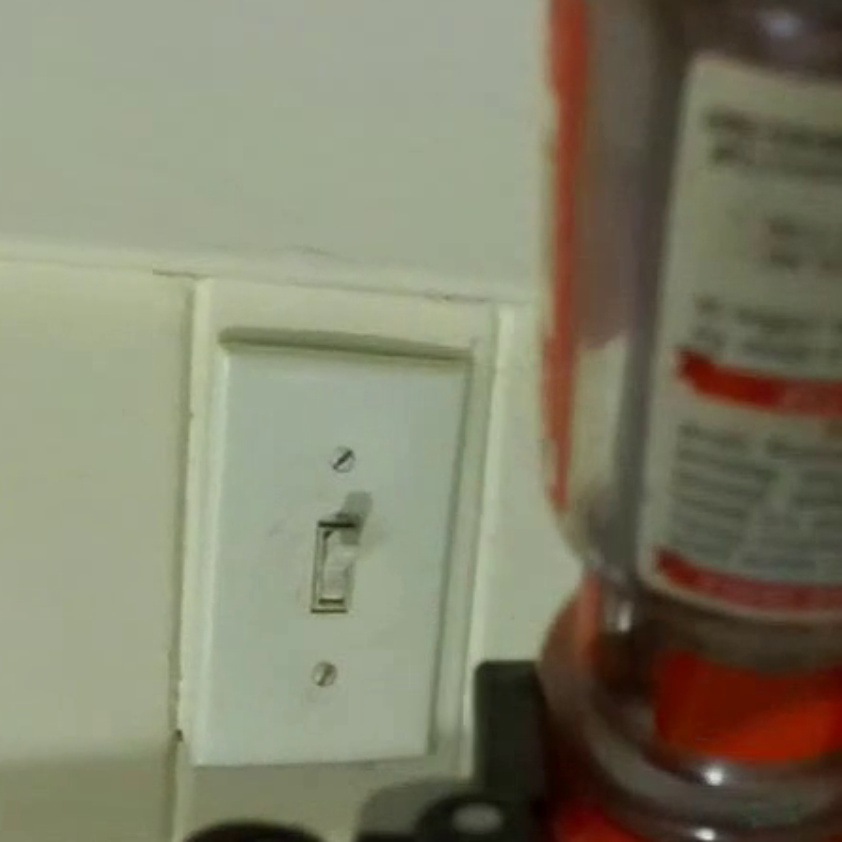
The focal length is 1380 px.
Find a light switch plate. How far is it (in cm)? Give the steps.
Position in the image: (332, 372)
Endpoints: (321, 762), (346, 292)
Size in pixels = √((346 - 321)² + (762 - 292)²) = 471 px
True size ≈ 12.7 cm
Depth = focal length · true size / size in pixels = 1380 · 12.7 / 471 = 37.2 cm
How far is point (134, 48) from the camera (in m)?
0.309
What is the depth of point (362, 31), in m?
0.326
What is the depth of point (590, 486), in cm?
12.0
